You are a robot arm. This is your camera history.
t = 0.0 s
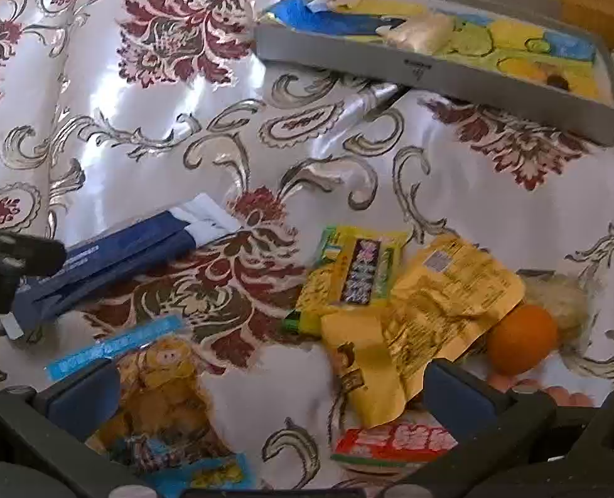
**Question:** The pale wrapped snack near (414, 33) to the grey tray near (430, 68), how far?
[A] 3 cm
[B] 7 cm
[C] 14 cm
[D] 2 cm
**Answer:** B

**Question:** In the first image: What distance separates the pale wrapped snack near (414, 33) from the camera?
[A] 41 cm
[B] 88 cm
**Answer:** A

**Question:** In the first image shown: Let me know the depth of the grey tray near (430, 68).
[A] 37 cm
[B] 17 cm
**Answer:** A

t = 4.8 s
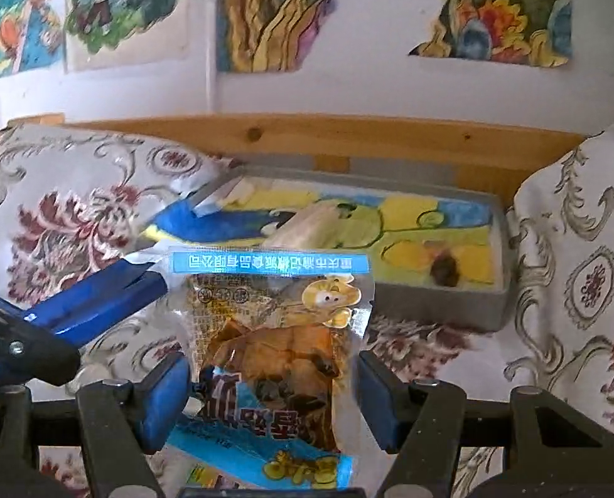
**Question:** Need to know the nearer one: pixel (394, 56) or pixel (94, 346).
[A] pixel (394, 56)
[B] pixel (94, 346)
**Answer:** B

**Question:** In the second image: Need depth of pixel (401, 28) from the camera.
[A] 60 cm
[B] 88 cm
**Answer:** A

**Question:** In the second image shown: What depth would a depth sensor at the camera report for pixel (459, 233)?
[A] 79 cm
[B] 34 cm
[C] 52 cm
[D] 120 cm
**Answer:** C

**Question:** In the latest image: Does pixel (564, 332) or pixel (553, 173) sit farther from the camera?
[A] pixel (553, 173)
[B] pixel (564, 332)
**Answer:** A

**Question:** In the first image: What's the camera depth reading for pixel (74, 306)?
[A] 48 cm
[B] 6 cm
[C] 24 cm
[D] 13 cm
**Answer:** C

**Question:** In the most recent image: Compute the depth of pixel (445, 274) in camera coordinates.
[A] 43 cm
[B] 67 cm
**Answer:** A

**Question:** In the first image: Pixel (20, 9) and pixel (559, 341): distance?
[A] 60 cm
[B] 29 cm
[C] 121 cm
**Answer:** A

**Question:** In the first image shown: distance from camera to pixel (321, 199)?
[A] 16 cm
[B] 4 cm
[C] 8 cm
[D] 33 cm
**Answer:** D

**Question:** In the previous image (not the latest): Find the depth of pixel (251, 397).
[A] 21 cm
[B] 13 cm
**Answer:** A

